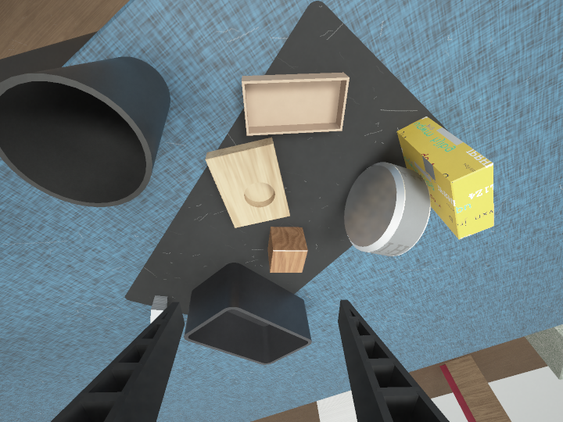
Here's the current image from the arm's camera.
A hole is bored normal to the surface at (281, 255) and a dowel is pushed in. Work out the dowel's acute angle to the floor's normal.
1 degree.
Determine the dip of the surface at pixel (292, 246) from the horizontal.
89 degrees.
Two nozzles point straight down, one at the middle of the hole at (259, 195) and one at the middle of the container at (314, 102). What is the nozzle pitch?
9 centimeters.
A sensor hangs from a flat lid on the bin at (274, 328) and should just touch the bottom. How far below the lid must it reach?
6 centimeters.
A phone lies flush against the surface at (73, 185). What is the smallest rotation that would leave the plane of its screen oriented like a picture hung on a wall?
6 degrees.
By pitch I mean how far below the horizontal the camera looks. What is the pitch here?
50 degrees.
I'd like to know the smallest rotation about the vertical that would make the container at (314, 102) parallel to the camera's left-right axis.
0 degrees.
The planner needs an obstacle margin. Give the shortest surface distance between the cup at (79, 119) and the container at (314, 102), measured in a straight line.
6 centimeters.
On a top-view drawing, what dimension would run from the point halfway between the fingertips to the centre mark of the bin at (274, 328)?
23 centimeters.
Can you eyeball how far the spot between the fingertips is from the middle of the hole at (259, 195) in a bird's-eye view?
3 centimeters.
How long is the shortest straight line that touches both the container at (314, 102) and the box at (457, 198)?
6 centimeters.
